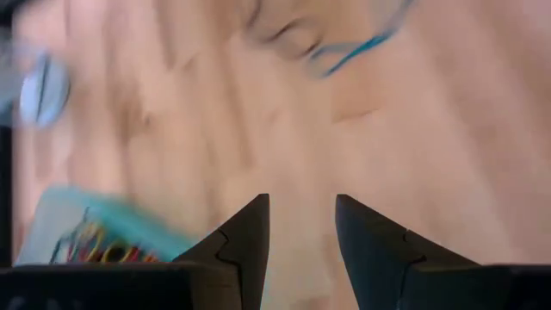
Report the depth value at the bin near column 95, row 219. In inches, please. 12.5 in.
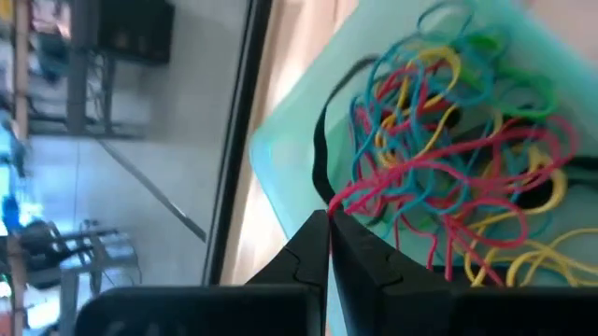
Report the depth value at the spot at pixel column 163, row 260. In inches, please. 98.9 in.
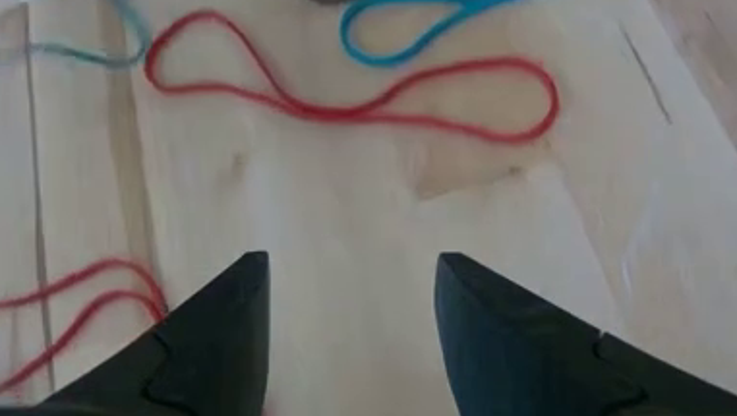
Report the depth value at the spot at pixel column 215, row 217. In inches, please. 8.1 in.
